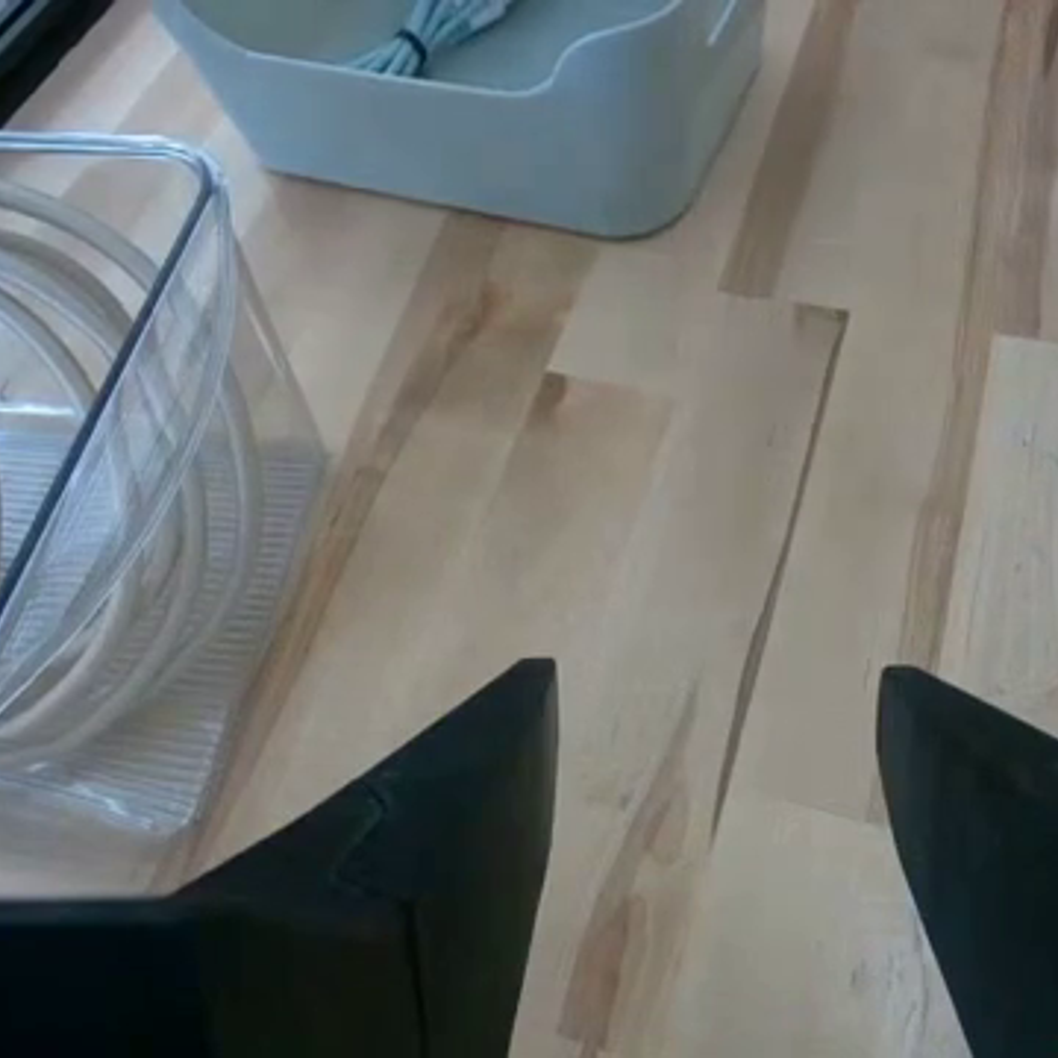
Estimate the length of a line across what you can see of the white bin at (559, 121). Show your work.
Actual size ≈ 17.8 cm
Edge pixels: (233, 119), (730, 119)
Apparent size = 730 − 233 = 497 px
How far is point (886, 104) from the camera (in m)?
0.346
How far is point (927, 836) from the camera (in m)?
0.091
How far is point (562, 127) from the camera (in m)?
0.286
